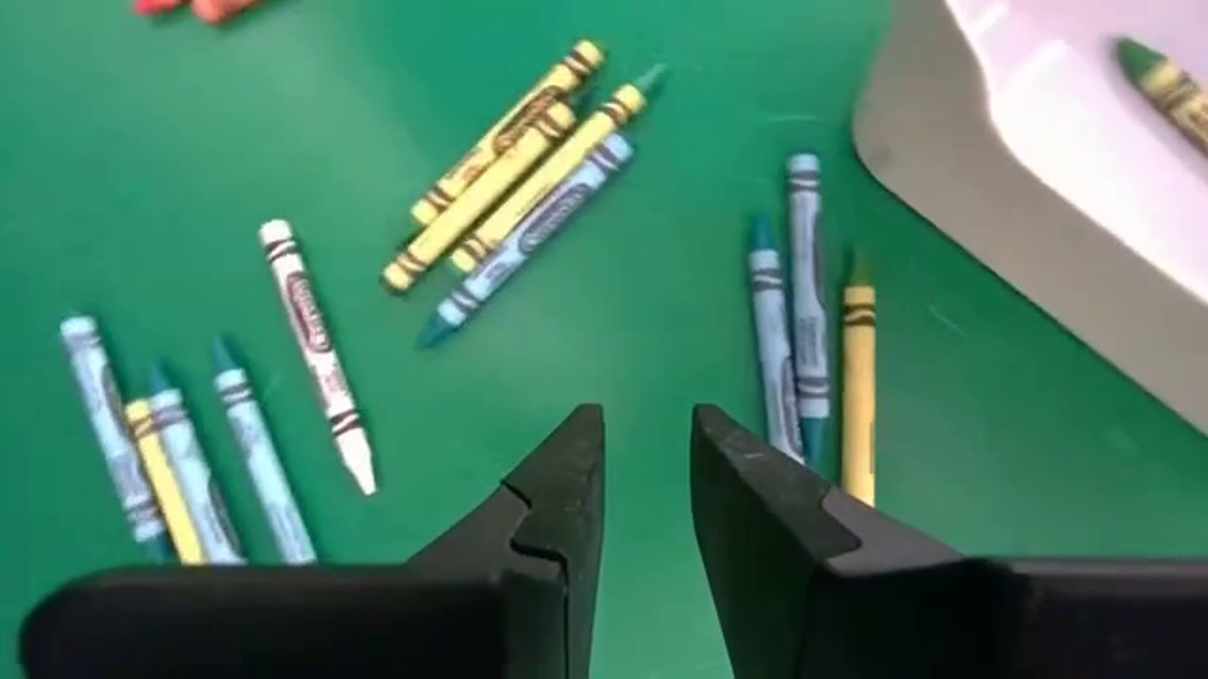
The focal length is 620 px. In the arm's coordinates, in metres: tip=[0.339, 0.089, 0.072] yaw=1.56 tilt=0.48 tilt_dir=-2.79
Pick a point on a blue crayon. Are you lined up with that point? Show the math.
Blue crayon: at (233, 385)
Spot straight below the gripper: (680, 417)
Gap right in the image: about -0.142 m
Gap up in the image: about 0.007 m
Image right, in the arm's axes = (cos(yaw), sin(yaw)) = (cos(1.56), sin(1.56)) = (0.011, 1.000)
Image up, in the arm's axes = (-sin(yaw), cos(yaw)) = (-1.000, 0.011)
Move = gap right * image right + gap up * image up = -0.142 * (0.011, 1.000) + 0.007 * (-1.000, 0.011) = (-0.009, -0.142) m
New position = tip + move = (0.339, 0.089) + (-0.009, -0.142) = (0.330, -0.053) m
Distance to move = sqrt((-0.009)^2 + (-0.142)^2) = 0.142 m
Lined up (within 0.02 m)? 0.142 >= 0.02, so no
